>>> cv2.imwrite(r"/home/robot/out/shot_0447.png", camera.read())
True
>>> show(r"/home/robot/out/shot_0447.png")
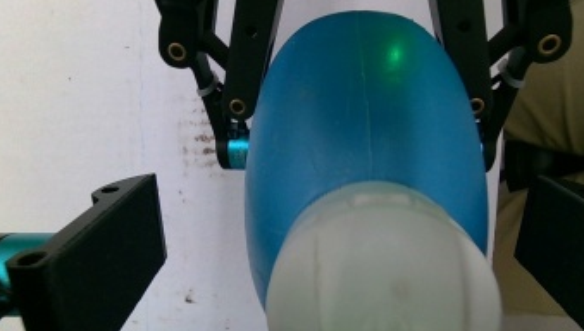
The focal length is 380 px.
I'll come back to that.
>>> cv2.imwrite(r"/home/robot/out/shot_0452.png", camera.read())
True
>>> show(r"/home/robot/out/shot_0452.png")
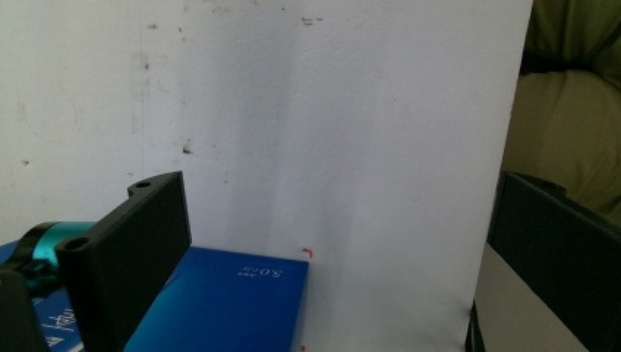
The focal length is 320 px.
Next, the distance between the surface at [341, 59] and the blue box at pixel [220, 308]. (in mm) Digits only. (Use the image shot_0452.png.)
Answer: 201
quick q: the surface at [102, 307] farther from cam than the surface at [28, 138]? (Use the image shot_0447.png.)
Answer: no
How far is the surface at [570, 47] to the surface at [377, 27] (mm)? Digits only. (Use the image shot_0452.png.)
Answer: 305
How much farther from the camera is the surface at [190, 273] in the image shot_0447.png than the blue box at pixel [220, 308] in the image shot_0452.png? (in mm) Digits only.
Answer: 128
